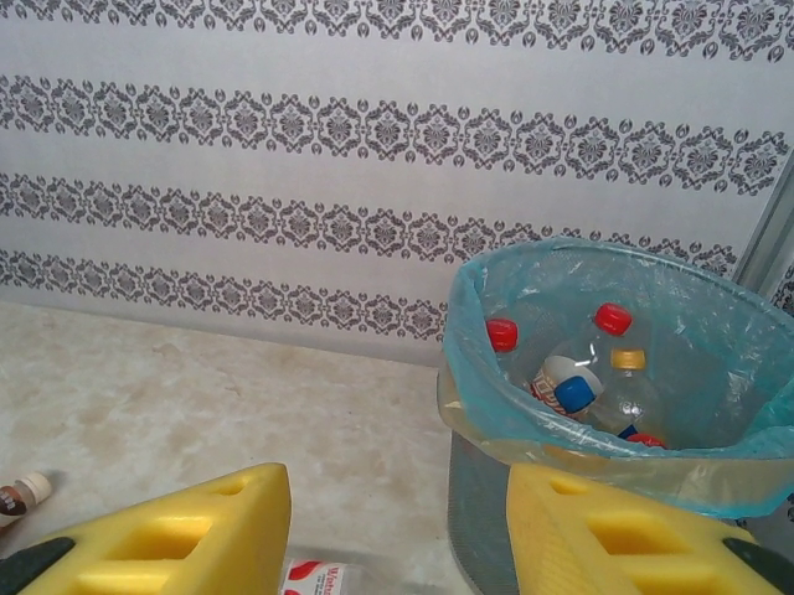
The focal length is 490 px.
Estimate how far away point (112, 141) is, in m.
0.652
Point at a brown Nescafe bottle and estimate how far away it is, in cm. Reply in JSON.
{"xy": [20, 496], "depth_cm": 50.2}
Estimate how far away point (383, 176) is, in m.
0.616
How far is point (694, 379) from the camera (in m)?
0.442
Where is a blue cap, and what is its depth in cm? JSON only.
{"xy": [575, 396], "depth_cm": 42.5}
